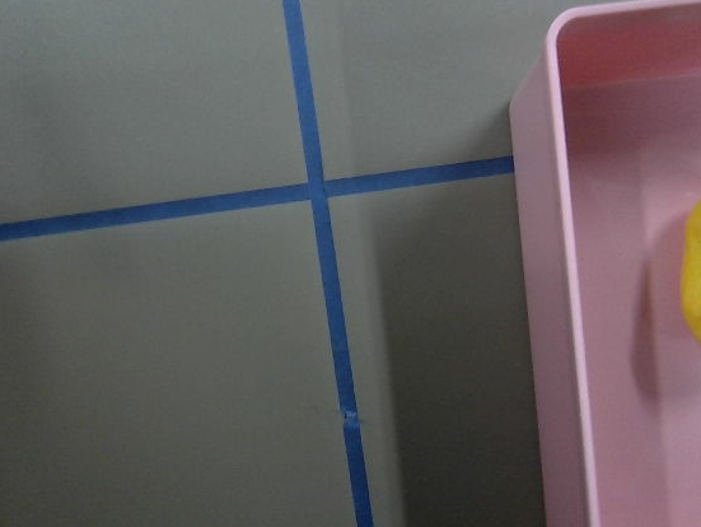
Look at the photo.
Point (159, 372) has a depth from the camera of 35 cm.
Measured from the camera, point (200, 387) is 35 cm away.
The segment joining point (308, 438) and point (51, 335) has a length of 16 cm.
